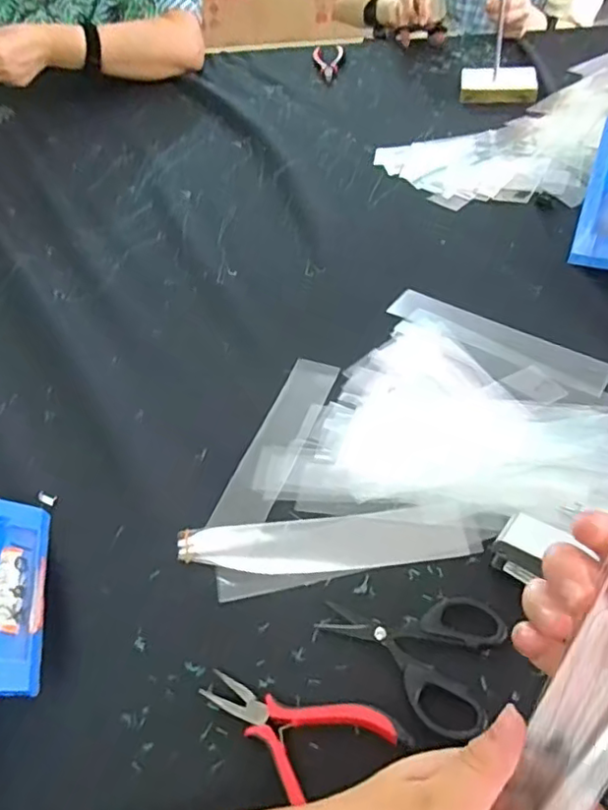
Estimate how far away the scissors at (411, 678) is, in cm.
36.8
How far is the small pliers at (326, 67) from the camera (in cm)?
93.2
